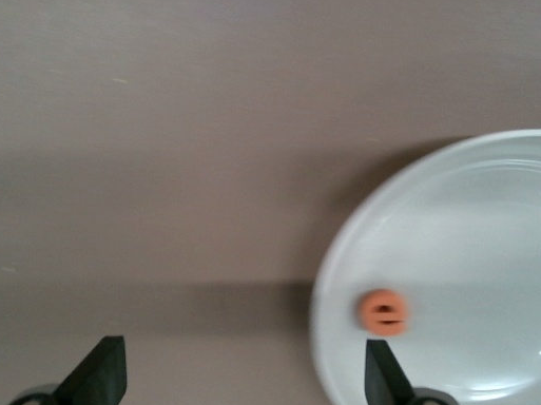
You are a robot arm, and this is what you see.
In the end effector's own frame, reaching the beige plate at [505, 262] takes a move of 13.5 centimeters to the right, 2.0 centimeters up and 5.6 centimeters forward.
